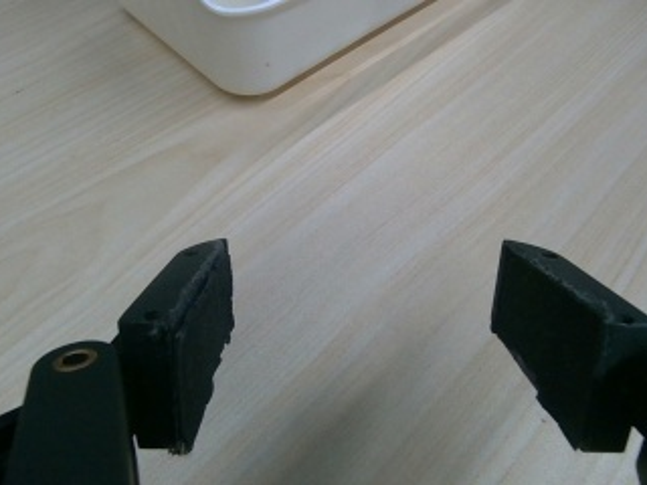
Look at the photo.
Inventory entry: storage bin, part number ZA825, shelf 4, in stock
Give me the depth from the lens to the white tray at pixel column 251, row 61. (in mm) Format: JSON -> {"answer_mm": 189}
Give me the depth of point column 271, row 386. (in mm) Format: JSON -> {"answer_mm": 146}
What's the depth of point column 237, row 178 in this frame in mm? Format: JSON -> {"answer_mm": 190}
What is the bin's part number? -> ZA825
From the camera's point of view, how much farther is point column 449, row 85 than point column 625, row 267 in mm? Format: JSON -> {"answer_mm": 52}
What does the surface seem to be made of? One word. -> Wood
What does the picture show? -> Two black gripper fingers are held open over a pale, grained surface, with part of a cream container at the top.
